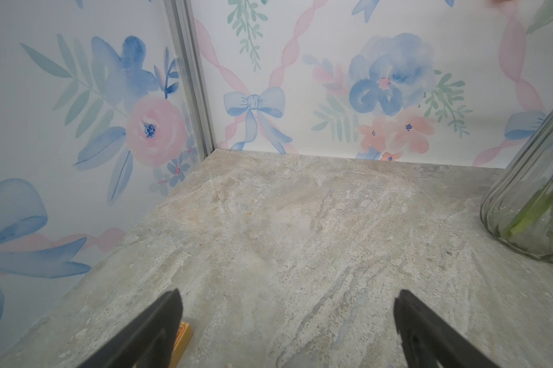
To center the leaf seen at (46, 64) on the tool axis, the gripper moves 28 cm left and 8 cm up.
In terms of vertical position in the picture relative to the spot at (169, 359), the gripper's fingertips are further up.
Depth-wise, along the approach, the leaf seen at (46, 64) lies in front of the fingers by 22 cm.
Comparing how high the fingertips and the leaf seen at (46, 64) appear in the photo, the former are lower.
